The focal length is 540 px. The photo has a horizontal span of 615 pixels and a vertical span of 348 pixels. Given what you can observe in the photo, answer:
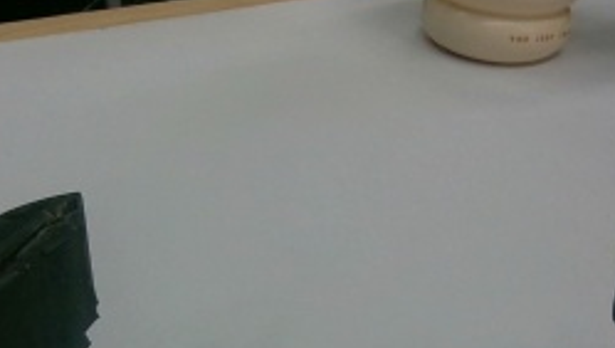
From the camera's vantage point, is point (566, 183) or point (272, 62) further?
point (272, 62)

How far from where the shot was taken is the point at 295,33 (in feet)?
1.31

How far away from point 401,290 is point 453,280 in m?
0.02

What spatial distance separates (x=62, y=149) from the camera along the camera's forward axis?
0.27m

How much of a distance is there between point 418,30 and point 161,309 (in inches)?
11.95

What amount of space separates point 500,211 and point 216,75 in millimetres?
194

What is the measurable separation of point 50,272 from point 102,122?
235 mm

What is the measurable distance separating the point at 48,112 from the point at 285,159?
0.460 ft

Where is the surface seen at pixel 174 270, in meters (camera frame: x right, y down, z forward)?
(-0.052, 0.037, 0.206)

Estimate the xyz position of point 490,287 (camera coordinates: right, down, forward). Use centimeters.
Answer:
(7.0, 4.4, 20.3)

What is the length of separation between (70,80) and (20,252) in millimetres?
291

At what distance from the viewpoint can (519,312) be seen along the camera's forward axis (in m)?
0.19

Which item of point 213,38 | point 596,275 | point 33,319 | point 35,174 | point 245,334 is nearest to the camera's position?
point 33,319

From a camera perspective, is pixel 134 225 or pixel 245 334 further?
pixel 134 225

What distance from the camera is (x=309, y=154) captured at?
27.3cm

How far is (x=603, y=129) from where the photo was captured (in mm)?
301

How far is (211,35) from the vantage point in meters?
0.39

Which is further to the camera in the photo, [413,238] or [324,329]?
[413,238]

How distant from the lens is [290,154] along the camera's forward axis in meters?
0.27

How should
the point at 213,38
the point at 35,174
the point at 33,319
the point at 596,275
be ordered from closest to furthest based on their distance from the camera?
the point at 33,319 < the point at 596,275 < the point at 35,174 < the point at 213,38

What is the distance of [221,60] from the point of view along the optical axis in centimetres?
36.1

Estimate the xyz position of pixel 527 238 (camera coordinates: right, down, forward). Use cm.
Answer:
(9.3, 2.7, 22.6)

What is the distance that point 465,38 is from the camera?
0.36 metres
